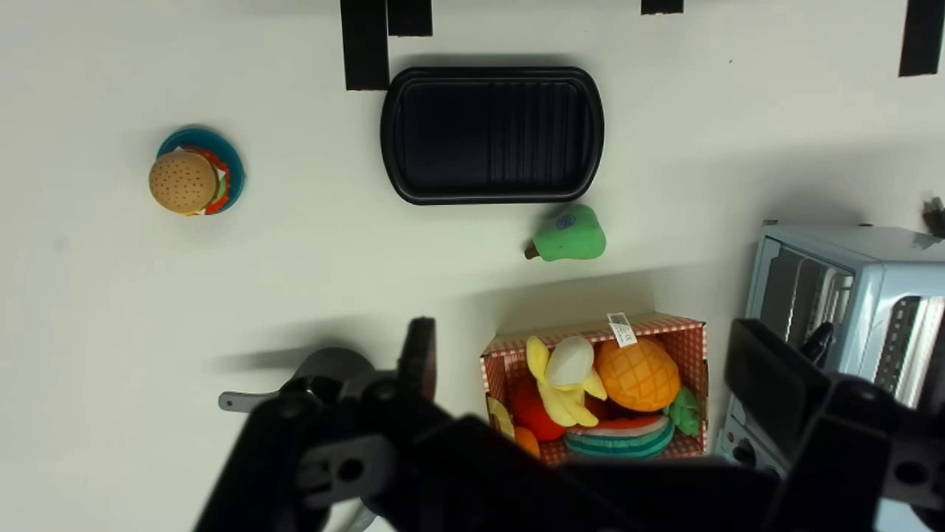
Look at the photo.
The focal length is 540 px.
gripper opening for the pineapple toy seen at (638, 372) (cm):
9.0
direct distance the red toy seen at (532, 422)–the pineapple toy seen at (638, 372) (cm):
14.5
distance between the green pear toy seen at (568, 234) and the banana plush toy seen at (559, 399) (cm):
19.0
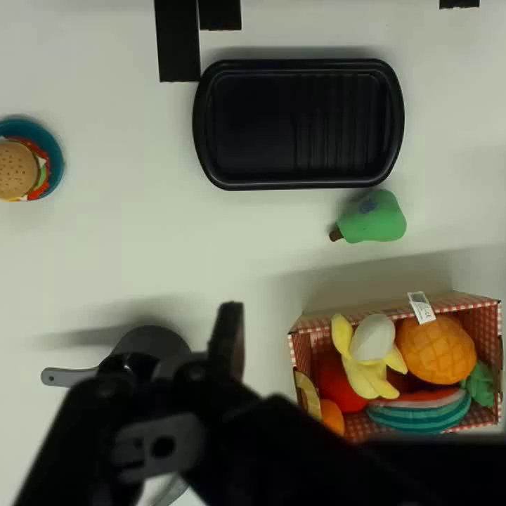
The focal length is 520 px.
direct distance the green pear toy seen at (374, 218)–the pot seen at (151, 342) (cm):
32.2
